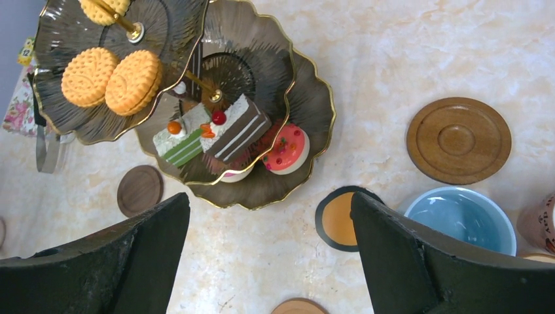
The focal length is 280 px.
As viewed by the camera, the gripper fingers sit, relative to the light blue mug, on the left.
Best lateral move for the gripper to clear the brown coaster seen at 459,133: left.
Sliding the light blue mug over to the brown coaster seen at 459,133 would move it in the image in this vertical direction: up.
